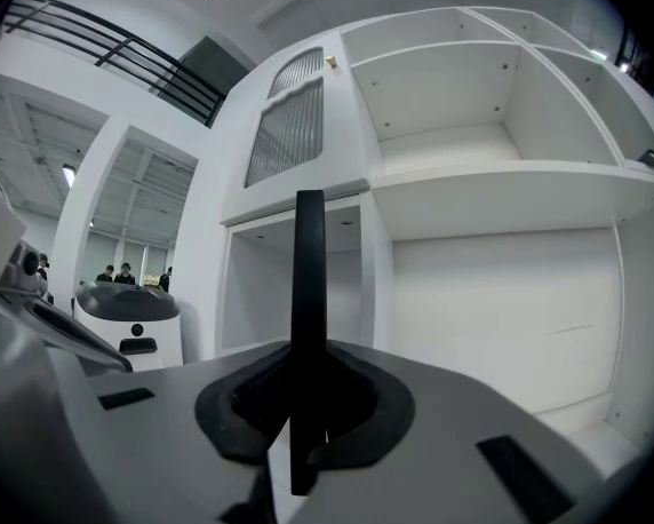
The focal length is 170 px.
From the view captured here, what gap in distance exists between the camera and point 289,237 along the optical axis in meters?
0.339

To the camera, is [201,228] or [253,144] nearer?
[253,144]

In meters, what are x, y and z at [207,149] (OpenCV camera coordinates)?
(-1.202, -1.151, 1.320)

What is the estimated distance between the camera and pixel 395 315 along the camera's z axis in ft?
1.209

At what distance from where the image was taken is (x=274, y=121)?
30.2cm

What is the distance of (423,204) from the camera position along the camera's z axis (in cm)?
21.8

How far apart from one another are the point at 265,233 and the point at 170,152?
1993 mm

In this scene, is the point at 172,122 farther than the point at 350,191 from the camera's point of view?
Yes

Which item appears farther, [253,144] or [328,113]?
[253,144]

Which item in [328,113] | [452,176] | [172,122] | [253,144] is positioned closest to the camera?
[452,176]

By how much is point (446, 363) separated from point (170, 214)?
4350 millimetres

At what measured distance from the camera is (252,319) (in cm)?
34.8

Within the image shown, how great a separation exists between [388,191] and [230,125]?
5.852 ft

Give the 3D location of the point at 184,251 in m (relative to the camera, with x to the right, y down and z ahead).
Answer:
(-1.083, -0.074, 1.071)

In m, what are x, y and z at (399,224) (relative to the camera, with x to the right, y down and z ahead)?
(0.131, -0.066, 0.298)

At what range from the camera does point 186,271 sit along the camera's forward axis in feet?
3.236

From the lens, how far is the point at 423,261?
0.373 metres

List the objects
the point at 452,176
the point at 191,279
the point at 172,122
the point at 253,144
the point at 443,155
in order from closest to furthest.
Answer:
the point at 452,176
the point at 253,144
the point at 443,155
the point at 191,279
the point at 172,122

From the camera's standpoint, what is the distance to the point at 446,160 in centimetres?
36.7

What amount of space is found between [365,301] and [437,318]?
27.3cm

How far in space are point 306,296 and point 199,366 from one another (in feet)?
0.203

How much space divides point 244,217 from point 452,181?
1.038 feet

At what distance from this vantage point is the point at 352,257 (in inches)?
17.41
